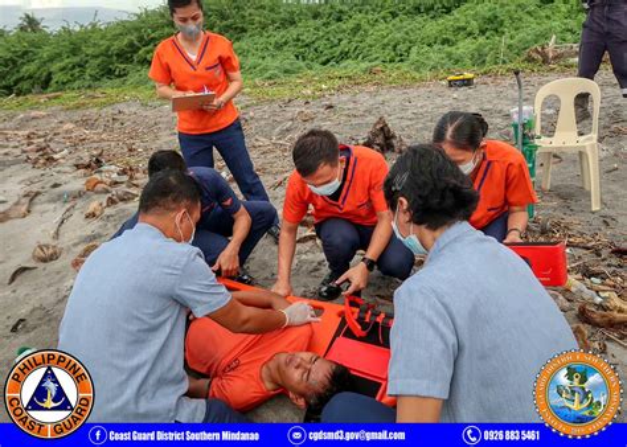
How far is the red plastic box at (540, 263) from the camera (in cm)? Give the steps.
Endpoints: (507, 245), (565, 245)
True size ≈ 28.7 cm
Apparent size = 565 − 507 = 58 px
Focal length ≈ 540 px
Depth = focal length × true size ÷ apparent size = 540 × 28.7 ÷ 58 = 267.2 cm
